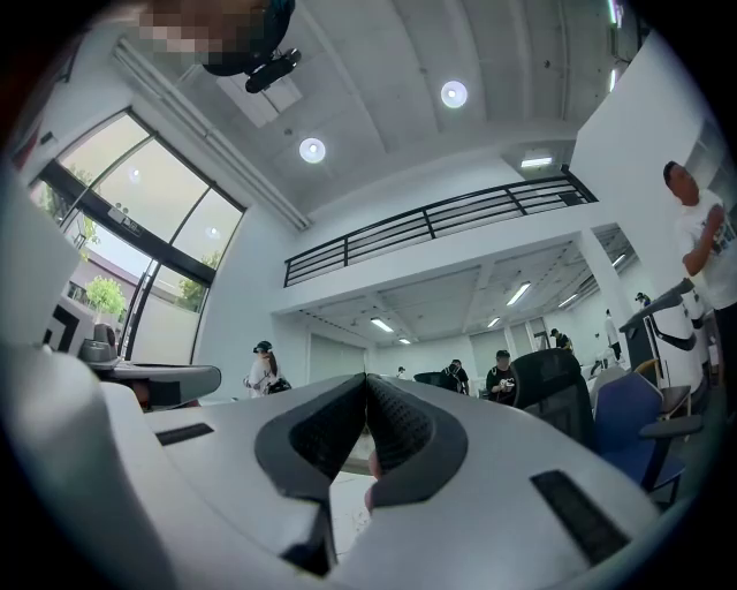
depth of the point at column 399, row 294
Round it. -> 3.2m.
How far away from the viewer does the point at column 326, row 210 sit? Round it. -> 3.8m.
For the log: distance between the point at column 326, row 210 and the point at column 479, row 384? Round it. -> 7.0m.
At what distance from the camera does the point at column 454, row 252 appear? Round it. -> 2.0m.
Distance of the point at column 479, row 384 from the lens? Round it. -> 4.8m.
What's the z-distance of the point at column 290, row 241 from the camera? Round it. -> 3.9m.
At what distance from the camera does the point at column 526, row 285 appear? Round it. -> 2.5m.
